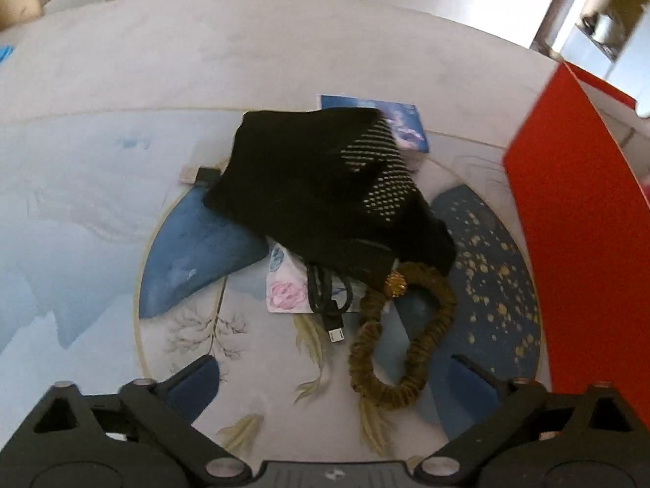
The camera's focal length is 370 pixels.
**Question:** the brown scrunchie how wide
**Answer:** 4.1 centimeters wide.

